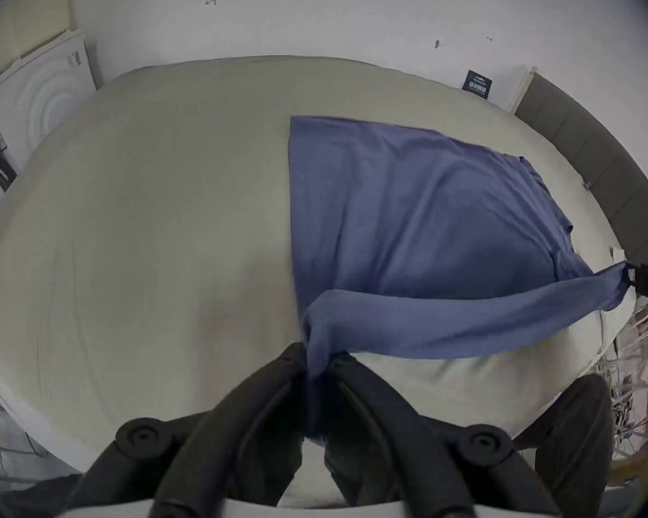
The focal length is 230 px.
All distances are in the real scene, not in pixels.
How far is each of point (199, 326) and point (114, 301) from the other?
0.106 metres

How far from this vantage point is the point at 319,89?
46.2 centimetres

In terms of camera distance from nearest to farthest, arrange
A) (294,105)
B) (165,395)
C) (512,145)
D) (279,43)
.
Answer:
1. (165,395)
2. (294,105)
3. (512,145)
4. (279,43)

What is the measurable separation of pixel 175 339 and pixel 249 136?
30.1 cm

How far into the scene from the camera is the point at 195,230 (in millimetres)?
225

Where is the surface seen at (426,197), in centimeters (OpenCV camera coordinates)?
(14.2, -8.3, 29.7)

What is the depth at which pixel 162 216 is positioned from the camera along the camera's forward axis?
0.227 m

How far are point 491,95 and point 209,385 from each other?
5.170 feet

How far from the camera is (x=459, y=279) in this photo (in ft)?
0.783

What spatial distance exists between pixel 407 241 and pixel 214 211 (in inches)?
8.63

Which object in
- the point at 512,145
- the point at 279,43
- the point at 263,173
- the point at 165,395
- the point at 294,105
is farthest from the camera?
the point at 279,43

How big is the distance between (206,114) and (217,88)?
164 millimetres

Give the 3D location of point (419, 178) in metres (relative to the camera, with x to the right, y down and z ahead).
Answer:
(0.143, -0.119, 0.318)

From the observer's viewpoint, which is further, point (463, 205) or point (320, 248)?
point (463, 205)

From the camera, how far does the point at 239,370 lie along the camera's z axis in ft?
0.556

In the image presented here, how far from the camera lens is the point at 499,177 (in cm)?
37.2

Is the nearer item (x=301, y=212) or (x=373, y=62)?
(x=301, y=212)

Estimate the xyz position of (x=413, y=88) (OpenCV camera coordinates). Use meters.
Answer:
(0.314, -0.581, 0.623)

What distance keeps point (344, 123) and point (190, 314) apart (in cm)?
37.5

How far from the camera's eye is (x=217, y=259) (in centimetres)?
21.3

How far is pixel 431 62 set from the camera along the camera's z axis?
2.466ft

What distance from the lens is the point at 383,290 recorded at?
0.222 metres
